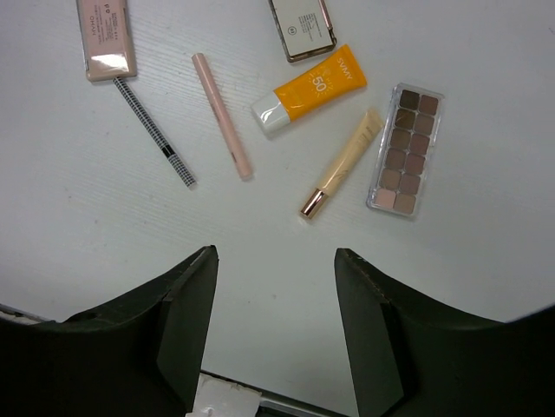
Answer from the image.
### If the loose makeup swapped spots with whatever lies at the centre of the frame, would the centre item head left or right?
right

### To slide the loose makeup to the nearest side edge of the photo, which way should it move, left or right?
right

